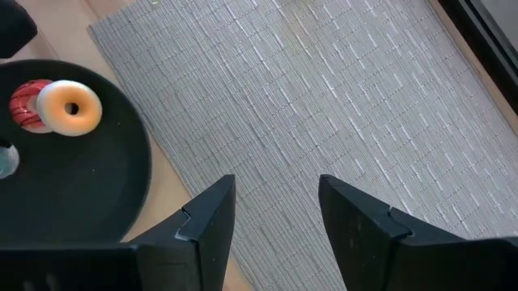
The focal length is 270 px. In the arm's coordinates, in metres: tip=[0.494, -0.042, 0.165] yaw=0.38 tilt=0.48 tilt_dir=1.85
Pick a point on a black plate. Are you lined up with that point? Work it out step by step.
Black plate: pixel (74, 191)
Going straight down, the gripper lands at: (260, 182)
Error right in the image ≈ -0.179 m
Error up in the image ≈ -0.008 m
Image right, in the arm's axes = (cos(yaw), sin(yaw)) = (cos(0.38), sin(0.38)) = (0.929, 0.371)
Image up, in the arm's axes = (-sin(yaw), cos(yaw)) = (-0.371, 0.929)
Move = error right * image right + error up * image up = -0.179 * (0.929, 0.371) + (-0.008) * (-0.371, 0.929) = (-0.163, -0.074) m
Target = tip + move = (0.494, -0.042) + (-0.163, -0.074) = (0.331, -0.116) m
Length of the move = sqrt((-0.163)^2 + (-0.074)^2) = 0.179 m
Lined up (within 0.02 m)? 0.179 >= 0.02, so no
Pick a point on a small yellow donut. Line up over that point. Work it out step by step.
Small yellow donut: pixel (63, 93)
Going straight down, the gripper lands at: (260, 182)
Error right in the image ≈ -0.179 m
Error up in the image ≈ 0.080 m
Image right, in the arm's axes = (cos(yaw), sin(yaw)) = (cos(0.38), sin(0.38)) = (0.929, 0.371)
Image up, in the arm's axes = (-sin(yaw), cos(yaw)) = (-0.371, 0.929)
Move = error right * image right + error up * image up = -0.179 * (0.929, 0.371) + 0.080 * (-0.371, 0.929) = (-0.196, 0.008) m
Target = tip + move = (0.494, -0.042) + (-0.196, 0.008) = (0.298, -0.034) m
Length of the move = sqrt((-0.196)^2 + 0.008^2) = 0.196 m
Lined up before the move (within 0.02 m)? 0.196 >= 0.02, so no
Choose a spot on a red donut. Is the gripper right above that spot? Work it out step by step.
Red donut: pixel (22, 104)
Going straight down, the gripper lands at: (260, 182)
Error right in the image ≈ -0.219 m
Error up in the image ≈ 0.070 m
Image right, in the arm's axes = (cos(yaw), sin(yaw)) = (cos(0.38), sin(0.38)) = (0.929, 0.371)
Image up, in the arm's axes = (-sin(yaw), cos(yaw)) = (-0.371, 0.929)
Move = error right * image right + error up * image up = -0.219 * (0.929, 0.371) + 0.070 * (-0.371, 0.929) = (-0.229, -0.016) m
Target = tip + move = (0.494, -0.042) + (-0.229, -0.016) = (0.265, -0.058) m
Length of the move = sqrt((-0.229)^2 + (-0.016)^2) = 0.230 m
Lined up (within 0.02 m)? 0.230 >= 0.02, so no
